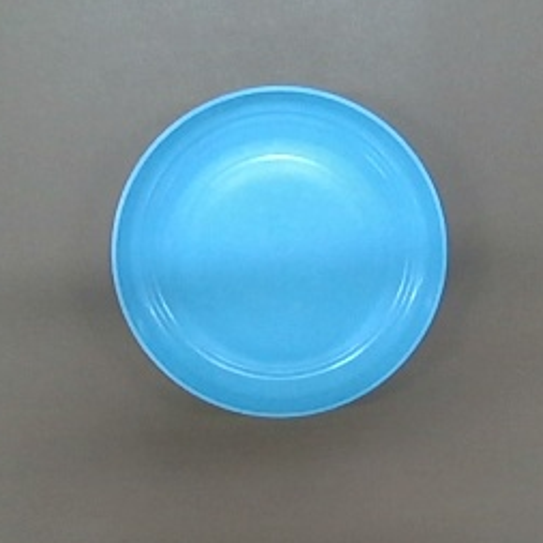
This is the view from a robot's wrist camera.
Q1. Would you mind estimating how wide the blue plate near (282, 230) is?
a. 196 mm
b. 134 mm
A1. a

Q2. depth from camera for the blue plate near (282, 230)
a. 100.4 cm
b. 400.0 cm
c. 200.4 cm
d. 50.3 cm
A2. d

